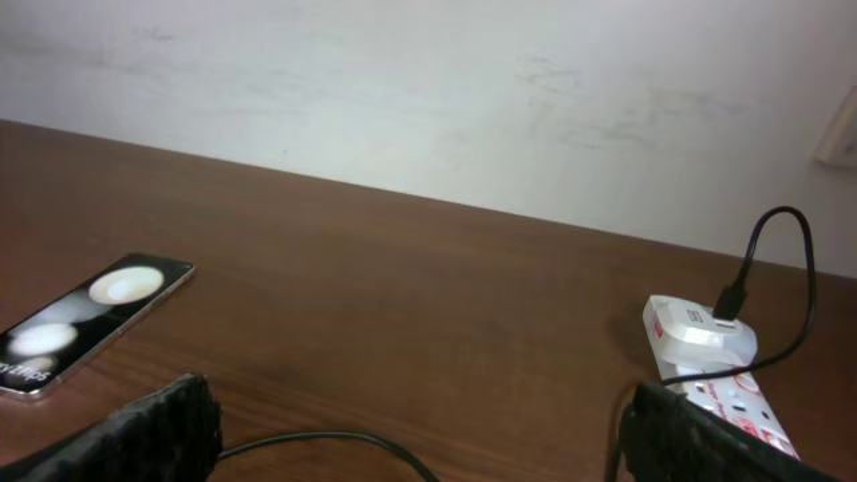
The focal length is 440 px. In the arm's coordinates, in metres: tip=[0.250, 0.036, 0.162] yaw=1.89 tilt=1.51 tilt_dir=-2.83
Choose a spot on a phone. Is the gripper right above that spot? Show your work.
Phone: pixel (48, 343)
Spot straight below the gripper: below the picture
Error right in the picture ~ -0.260 m
Error up in the picture ~ 0.175 m
Picture right, in the arm's axes = (cos(yaw), sin(yaw)) = (cos(1.89), sin(1.89)) = (-0.314, 0.949)
Picture up, in the arm's axes = (-sin(yaw), cos(yaw)) = (-0.949, -0.314)
Move = error right * picture right + error up * picture up = -0.260 * (-0.314, 0.949) + 0.175 * (-0.949, -0.314) = (-0.084, -0.302) m
New position = tip + move = (0.250, 0.036) + (-0.084, -0.302) = (0.166, -0.266) m
Distance to move = sqrt((-0.084)**2 + (-0.302)**2) = 0.313 m
Lined up (within 0.02 m)? 0.313 >= 0.02, so no
